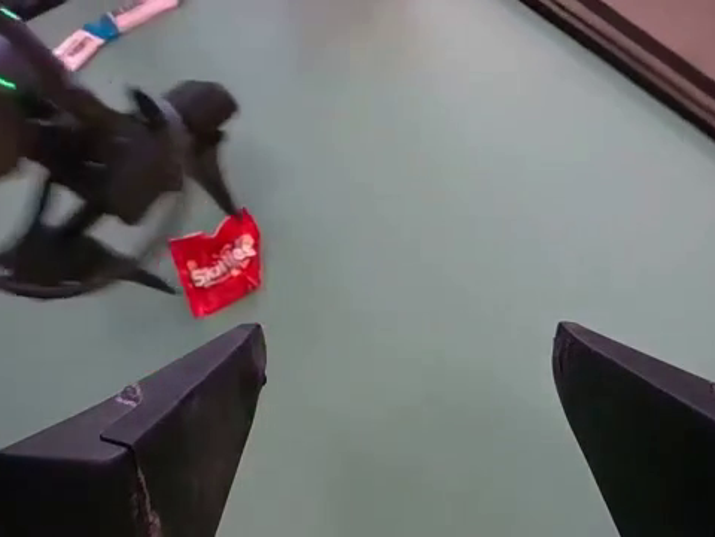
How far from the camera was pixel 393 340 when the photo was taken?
15.75 inches

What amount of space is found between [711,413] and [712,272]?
437 millimetres

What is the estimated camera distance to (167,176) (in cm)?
29.1

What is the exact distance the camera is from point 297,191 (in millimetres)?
455

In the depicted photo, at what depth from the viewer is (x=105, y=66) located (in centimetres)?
52.2

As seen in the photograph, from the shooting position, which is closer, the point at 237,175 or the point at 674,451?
the point at 674,451

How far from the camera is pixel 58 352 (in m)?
0.40

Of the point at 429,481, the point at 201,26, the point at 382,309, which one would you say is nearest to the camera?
the point at 429,481

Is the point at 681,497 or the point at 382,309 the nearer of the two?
the point at 681,497

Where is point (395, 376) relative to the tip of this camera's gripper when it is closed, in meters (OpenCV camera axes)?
(0.017, 0.068, 0.281)

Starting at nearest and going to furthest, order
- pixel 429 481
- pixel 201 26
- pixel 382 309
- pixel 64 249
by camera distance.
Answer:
1. pixel 64 249
2. pixel 429 481
3. pixel 382 309
4. pixel 201 26

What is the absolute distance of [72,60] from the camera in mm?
521

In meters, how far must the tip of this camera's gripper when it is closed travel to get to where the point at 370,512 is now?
0.29

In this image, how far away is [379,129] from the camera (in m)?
0.48

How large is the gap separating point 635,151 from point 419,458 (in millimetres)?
354

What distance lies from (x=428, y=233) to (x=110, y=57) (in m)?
0.39

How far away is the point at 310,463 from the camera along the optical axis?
36.7cm

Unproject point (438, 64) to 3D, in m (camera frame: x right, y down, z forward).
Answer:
(0.085, -0.214, 0.508)

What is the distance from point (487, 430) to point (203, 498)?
1.088 feet

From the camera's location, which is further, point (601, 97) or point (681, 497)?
point (601, 97)

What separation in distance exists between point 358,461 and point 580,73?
440 mm

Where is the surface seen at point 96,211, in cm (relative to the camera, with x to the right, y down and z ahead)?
(-16.4, -3.6, 30.8)

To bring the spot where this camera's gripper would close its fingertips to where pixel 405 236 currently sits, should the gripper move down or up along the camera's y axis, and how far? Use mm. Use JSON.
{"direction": "up", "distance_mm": 47}

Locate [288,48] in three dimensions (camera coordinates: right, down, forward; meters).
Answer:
(-0.075, -0.236, 0.523)

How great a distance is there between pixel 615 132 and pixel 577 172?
0.214 feet

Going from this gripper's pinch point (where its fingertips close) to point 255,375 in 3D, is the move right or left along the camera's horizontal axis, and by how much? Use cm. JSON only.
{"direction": "left", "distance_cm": 3.5}

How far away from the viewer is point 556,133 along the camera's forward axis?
47.2 cm
